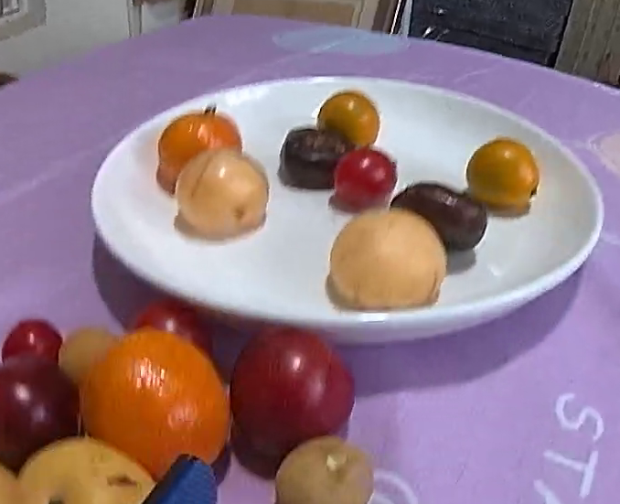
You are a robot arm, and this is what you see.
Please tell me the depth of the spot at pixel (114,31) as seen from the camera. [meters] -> Roughly 1.468 meters from the viewpoint.
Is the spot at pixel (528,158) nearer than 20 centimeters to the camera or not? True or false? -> false
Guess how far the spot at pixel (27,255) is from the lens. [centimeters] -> Roughly 28.1 centimeters.
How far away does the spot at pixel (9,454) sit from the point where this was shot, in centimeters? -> Maybe 15.3 centimeters.
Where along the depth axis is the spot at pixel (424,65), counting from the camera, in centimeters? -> Estimated at 57.0 centimeters.
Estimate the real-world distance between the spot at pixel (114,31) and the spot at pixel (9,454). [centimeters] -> Roughly 156.3 centimeters.
